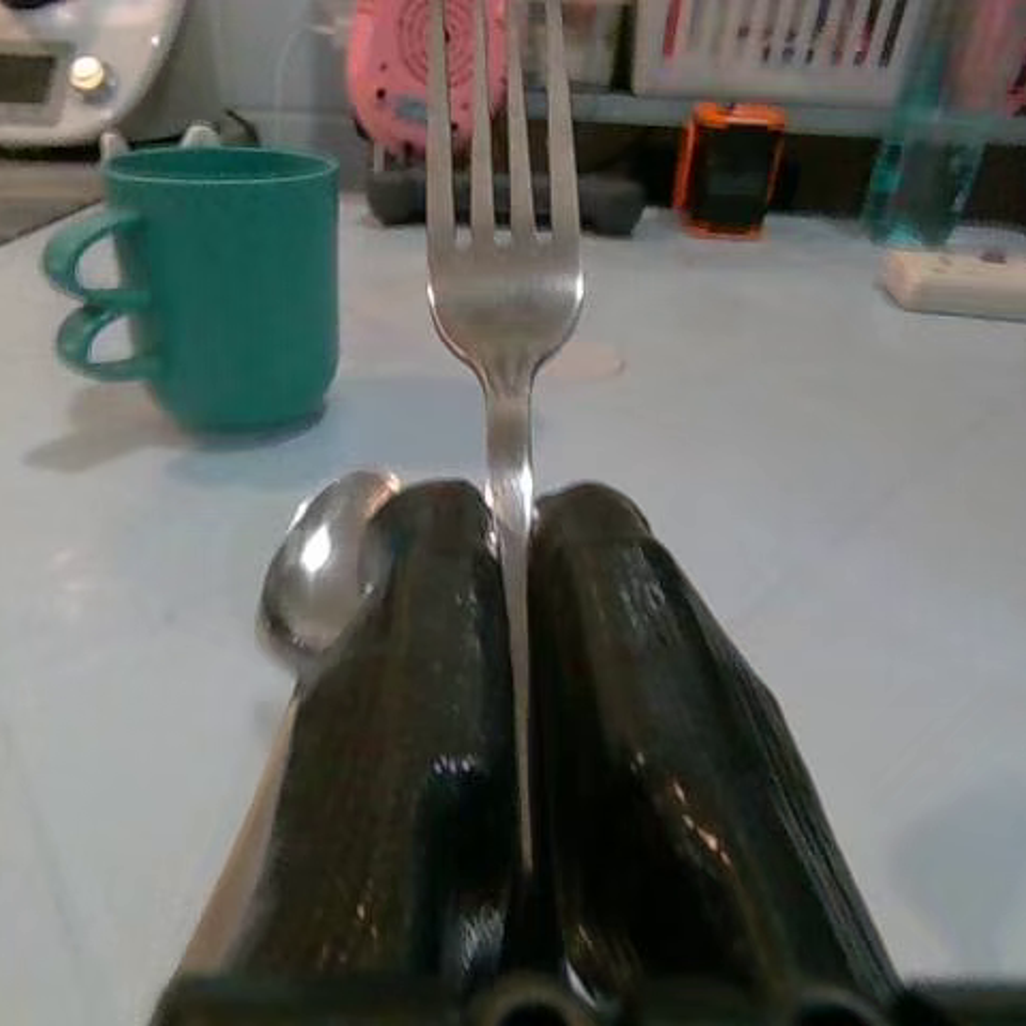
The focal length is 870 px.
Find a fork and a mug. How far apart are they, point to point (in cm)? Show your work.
Fork: at (505, 298), depth: about 12.0 cm
Mug: at (225, 234), depth: about 28.0 cm
Difference in the image plane: about 10.0 cm
Depth difference = 28.0 - 12.0 = 16.0 cm
Total distance = sqrt(difference in the image plane^2 + depth difference^2) = sqrt(10.0^2 + 16.0^2) = 18.9 cm
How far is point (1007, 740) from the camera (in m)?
0.206
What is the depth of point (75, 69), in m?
0.798
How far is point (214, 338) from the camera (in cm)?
29.8
